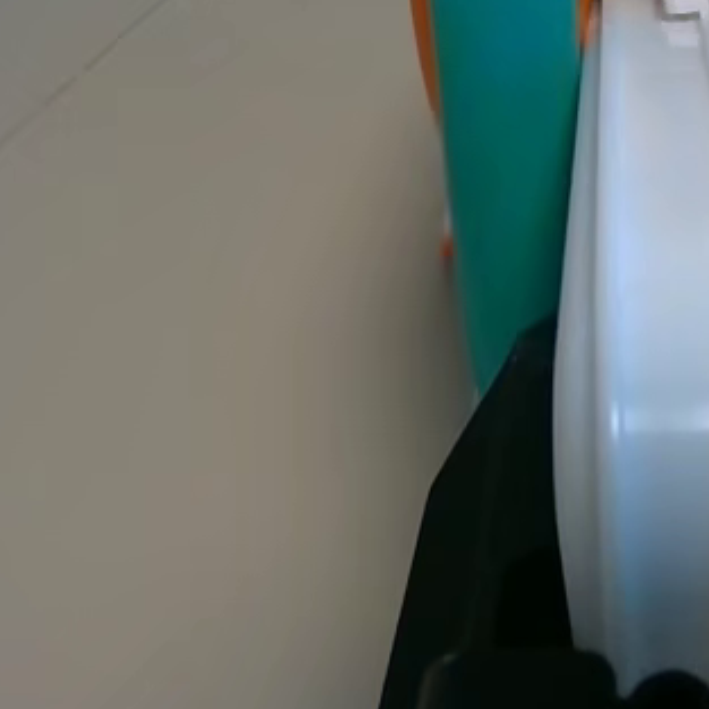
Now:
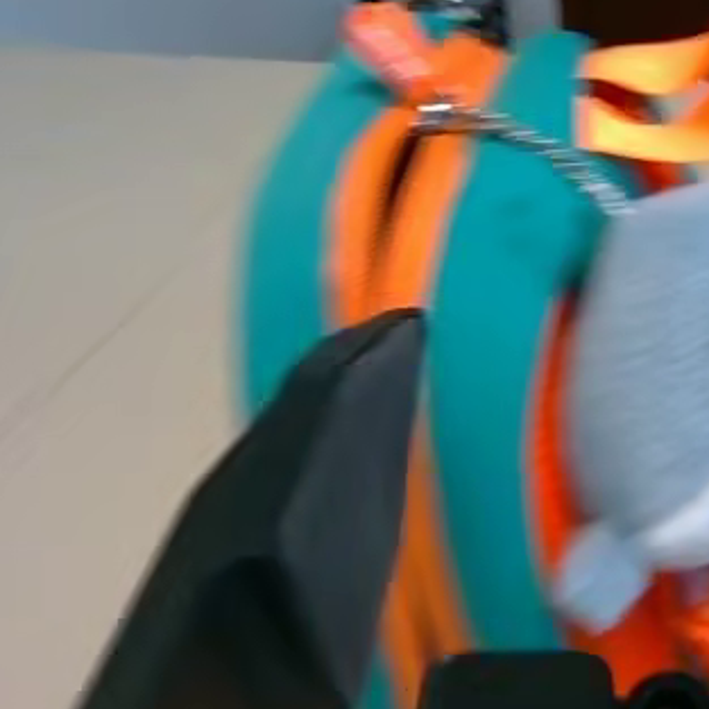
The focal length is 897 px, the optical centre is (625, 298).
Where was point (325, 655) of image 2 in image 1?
on the gripper
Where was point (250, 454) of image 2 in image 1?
on the gripper
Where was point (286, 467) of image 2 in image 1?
on the gripper
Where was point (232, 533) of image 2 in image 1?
on the gripper
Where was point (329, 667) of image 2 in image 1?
on the gripper
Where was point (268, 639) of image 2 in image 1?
on the gripper
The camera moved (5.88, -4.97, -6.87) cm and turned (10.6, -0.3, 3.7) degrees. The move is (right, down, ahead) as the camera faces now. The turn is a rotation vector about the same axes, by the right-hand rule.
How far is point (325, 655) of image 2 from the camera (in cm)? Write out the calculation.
Match in image 1: it moves with the camera, so can't triangulate
Estimated depth ≈ 8.7 cm
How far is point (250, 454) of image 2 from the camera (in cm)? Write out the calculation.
Match in image 1: it moves with the camera, so can't triangulate
Estimated depth ≈ 8.9 cm
